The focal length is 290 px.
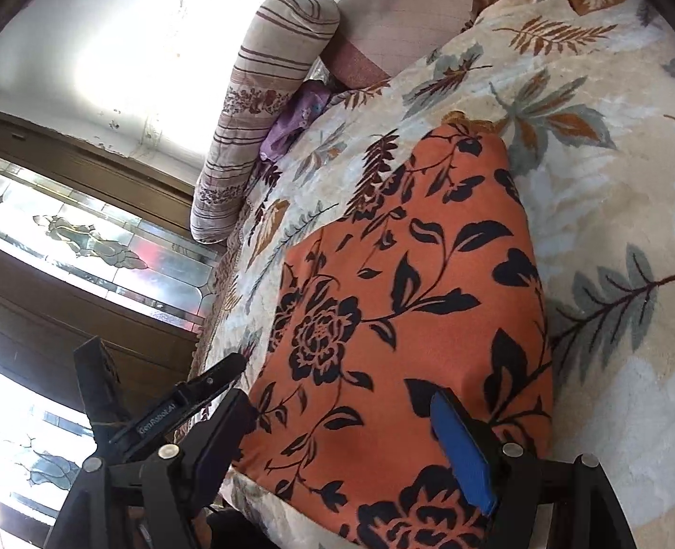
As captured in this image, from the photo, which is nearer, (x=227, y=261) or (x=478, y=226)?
(x=478, y=226)

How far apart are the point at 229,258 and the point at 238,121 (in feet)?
1.14

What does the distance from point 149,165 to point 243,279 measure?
90.2 cm

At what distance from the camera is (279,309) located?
279 mm

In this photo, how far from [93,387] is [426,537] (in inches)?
9.17

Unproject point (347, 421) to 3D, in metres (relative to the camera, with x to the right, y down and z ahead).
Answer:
(0.006, 0.082, 0.150)

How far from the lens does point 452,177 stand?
16.9 centimetres

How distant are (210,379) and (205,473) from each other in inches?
5.80

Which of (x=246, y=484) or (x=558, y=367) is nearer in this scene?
(x=558, y=367)

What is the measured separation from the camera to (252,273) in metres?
0.55

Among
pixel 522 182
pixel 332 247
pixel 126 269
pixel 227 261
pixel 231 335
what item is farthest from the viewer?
pixel 126 269

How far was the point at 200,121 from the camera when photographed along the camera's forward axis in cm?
93.6

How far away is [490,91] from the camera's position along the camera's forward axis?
237mm

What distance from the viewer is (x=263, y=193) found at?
2.330ft

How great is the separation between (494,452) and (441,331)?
71 mm

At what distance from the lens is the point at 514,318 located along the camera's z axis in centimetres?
10.6

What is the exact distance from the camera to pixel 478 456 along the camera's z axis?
65mm

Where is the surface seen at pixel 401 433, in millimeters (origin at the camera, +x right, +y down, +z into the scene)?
(31, 75, 122)

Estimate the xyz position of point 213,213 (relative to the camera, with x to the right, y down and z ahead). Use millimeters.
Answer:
(-335, -174, 736)

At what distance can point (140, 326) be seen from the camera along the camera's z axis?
85.9 centimetres

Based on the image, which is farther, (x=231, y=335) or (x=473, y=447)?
(x=231, y=335)

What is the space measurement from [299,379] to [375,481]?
0.11 meters

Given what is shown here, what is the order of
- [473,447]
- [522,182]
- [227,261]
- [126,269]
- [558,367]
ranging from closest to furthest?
[473,447] → [558,367] → [522,182] → [227,261] → [126,269]
